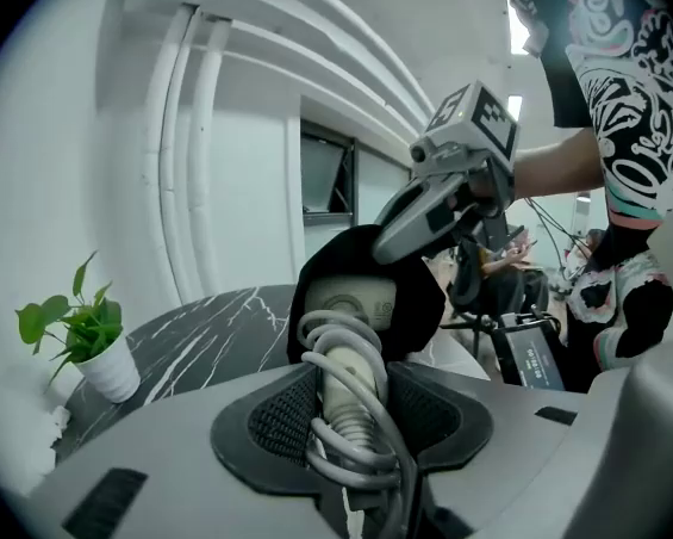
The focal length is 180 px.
(1) How far away from the viewer does point 241,327 sit, in cm?
Solution: 37.9
(2) is point 296,239 nearer to camera compared to point 209,289
(Y/N)
Solution: N
(3) How far back from the lens is point 437,161, in cm?
Solution: 14.0
(4) In this picture, how far from the camera is point 430,191, in cm?
Solution: 13.3
(5) I'm wondering how far point 296,239 is from point 430,191. I need it in cm.
Solution: 111.9
(6) What is the distance between the camera and point 483,158, in cm?
Solution: 10.4
(7) Based on this photo, what's the distance between point 437,161 and point 241,327, in cm?
Solution: 45.7
